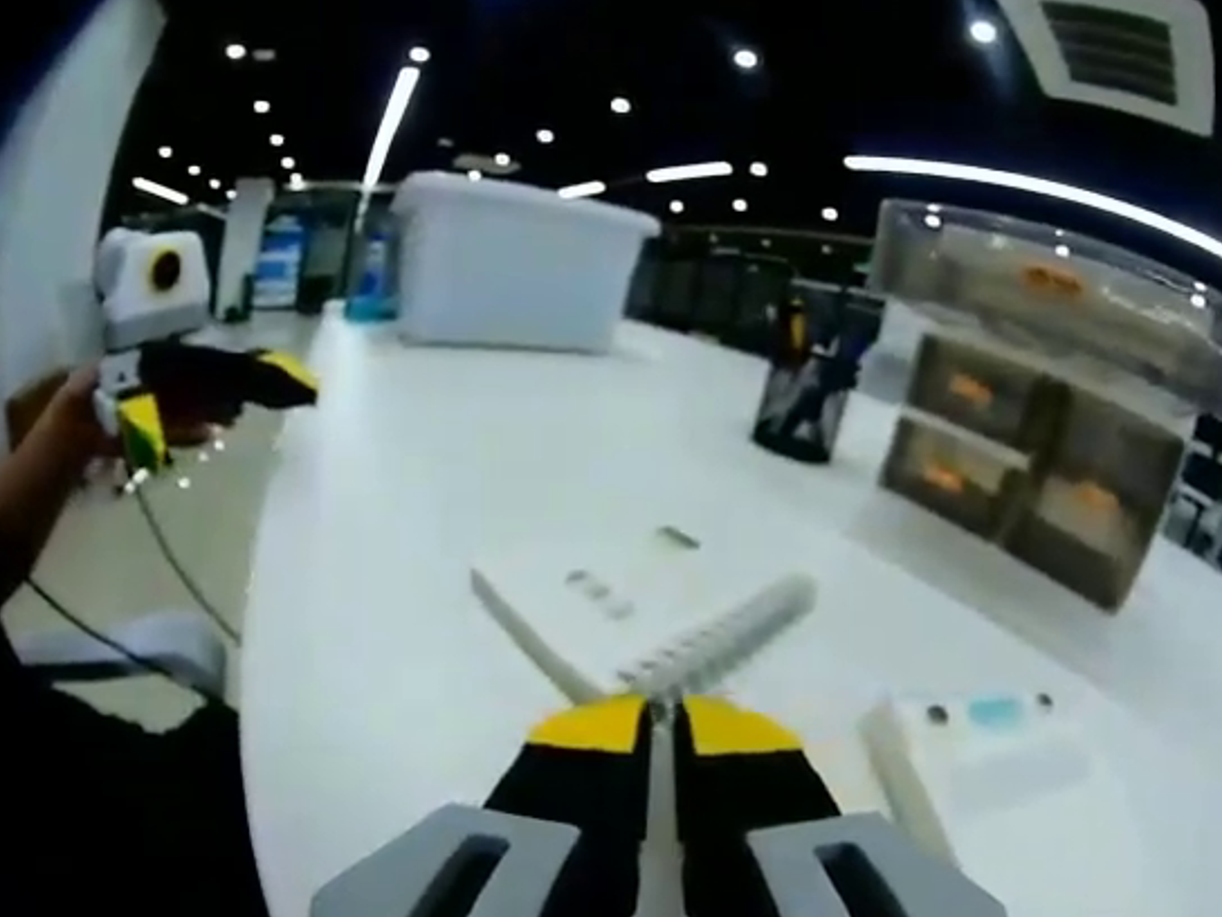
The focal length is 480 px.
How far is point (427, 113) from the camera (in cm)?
336.2
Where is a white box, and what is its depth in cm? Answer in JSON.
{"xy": [506, 264], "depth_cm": 59.5}
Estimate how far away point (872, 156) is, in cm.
310.3
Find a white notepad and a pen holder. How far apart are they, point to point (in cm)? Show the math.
White notepad: pixel (661, 607), depth ≈ 15.5 cm
Pen holder: pixel (805, 392), depth ≈ 40.2 cm
Gap across the image ≈ 16.9 cm
Depth gap = 40.2 − 15.5 = 24.7 cm
Straight-line distance = √(gap across the image² + depth gap²) = √(16.9² + 24.7²) = 29.9 cm
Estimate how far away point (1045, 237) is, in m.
0.163
